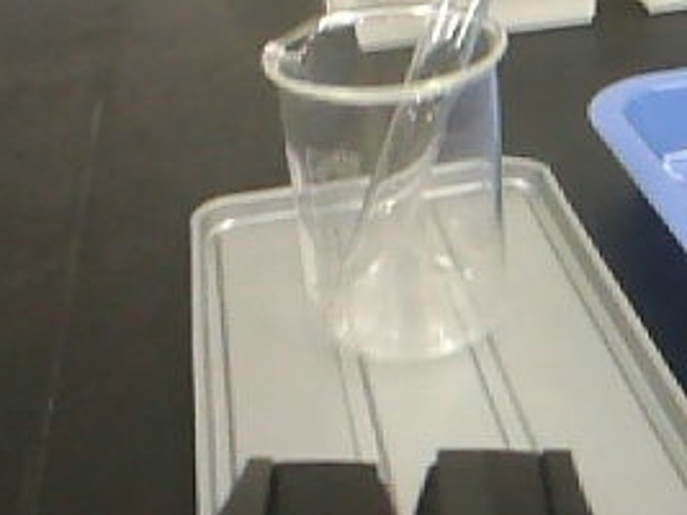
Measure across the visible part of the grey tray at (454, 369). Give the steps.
Real span ≈ 14.7 cm
Opposite edges: (197, 377), (663, 364)
Span in the image = √((663 - 197)² + (377 - 364)²) = 466 px
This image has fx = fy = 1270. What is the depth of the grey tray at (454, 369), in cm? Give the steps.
Distance = focal length · real span / span in the image = 1270 · 14.7 / 466 = 40.1 cm
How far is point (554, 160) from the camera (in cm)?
54.1
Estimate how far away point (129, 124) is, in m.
0.61
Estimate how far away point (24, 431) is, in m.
0.40
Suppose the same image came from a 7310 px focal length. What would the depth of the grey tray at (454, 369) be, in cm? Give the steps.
Distance = focal length · real span / span in the image = 7310 · 14.7 / 466 = 230.6 cm
